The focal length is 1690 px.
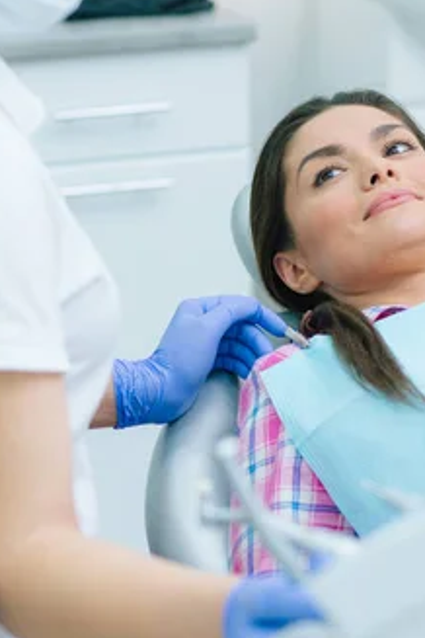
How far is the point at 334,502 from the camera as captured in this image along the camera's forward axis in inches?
58.4

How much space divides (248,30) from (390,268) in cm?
105

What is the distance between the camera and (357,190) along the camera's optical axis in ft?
5.48

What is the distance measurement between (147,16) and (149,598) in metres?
1.80

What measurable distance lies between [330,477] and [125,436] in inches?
52.0

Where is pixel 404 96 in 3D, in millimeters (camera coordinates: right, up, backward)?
(318, 368, -2785)

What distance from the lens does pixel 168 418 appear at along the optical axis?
4.98 ft

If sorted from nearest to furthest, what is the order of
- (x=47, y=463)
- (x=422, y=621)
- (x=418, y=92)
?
1. (x=422, y=621)
2. (x=47, y=463)
3. (x=418, y=92)

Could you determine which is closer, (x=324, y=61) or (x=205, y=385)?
(x=205, y=385)

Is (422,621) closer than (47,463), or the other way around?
(422,621)

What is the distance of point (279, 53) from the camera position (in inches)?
127

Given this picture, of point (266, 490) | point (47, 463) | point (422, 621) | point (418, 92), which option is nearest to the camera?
point (422, 621)

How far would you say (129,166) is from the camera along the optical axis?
2646 millimetres

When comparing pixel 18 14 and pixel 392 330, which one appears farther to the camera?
pixel 392 330

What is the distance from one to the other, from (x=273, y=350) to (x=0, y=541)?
66 cm

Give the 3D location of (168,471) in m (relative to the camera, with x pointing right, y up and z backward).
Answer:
(-0.04, -0.13, -1.46)

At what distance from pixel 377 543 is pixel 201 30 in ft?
6.39

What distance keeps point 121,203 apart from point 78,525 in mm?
1631

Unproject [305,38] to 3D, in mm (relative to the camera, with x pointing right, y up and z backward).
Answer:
(179, 543, -3250)

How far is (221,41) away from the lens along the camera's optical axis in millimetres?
2623

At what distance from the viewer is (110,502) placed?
274 cm

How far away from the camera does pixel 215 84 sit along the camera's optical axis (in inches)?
104

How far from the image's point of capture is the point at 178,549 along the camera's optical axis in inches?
55.2
